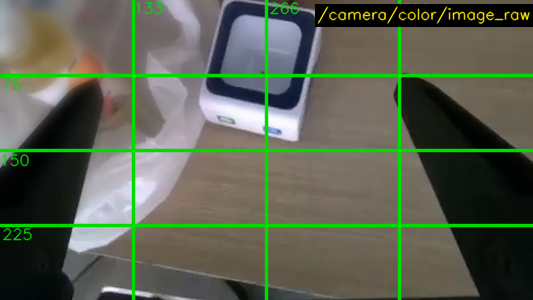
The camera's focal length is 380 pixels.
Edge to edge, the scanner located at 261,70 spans 9.1 centimeters.
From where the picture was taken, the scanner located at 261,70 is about 32.5 centimeters away.
